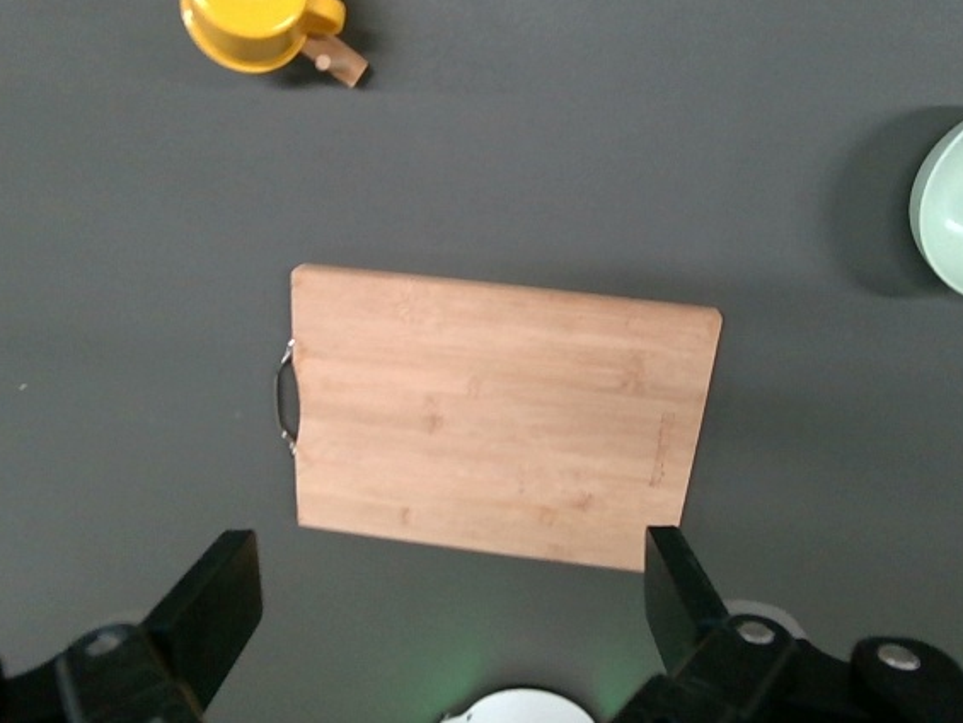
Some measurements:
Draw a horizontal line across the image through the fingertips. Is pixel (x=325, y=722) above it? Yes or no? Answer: no
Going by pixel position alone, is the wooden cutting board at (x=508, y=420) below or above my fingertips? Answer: above
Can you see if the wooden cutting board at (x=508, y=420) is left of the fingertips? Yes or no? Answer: no
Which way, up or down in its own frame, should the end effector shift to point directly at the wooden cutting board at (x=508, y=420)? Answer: down
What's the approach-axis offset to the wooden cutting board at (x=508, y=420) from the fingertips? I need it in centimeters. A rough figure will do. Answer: 37 cm
